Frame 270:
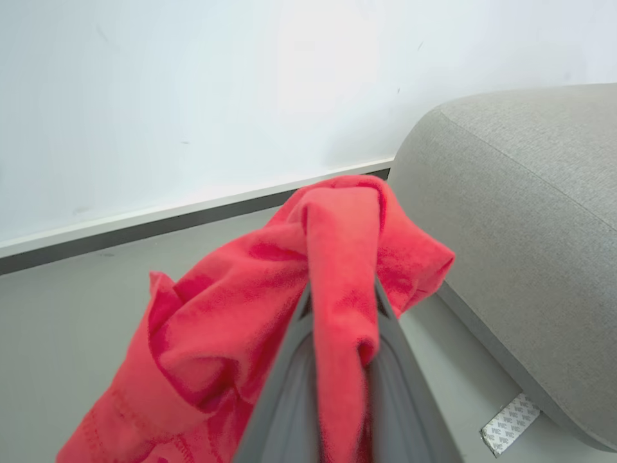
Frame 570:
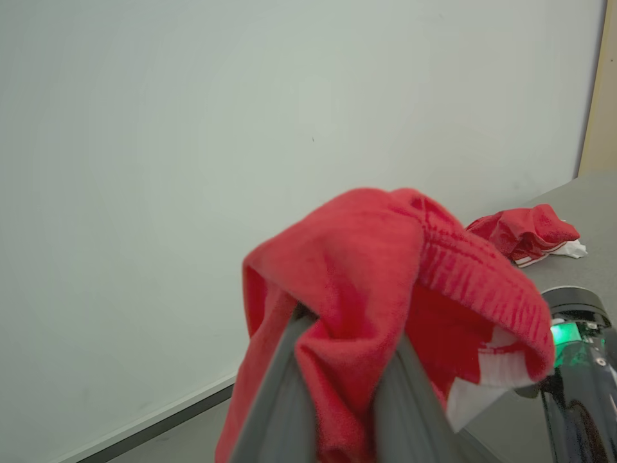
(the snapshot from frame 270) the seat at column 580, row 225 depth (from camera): 34 centimetres.
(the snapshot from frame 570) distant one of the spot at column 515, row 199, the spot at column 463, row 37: The spot at column 515, row 199.
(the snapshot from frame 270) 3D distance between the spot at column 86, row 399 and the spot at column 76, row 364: 6 centimetres.
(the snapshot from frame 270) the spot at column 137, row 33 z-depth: 47 centimetres.
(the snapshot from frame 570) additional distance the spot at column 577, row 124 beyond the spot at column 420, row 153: 32 centimetres.
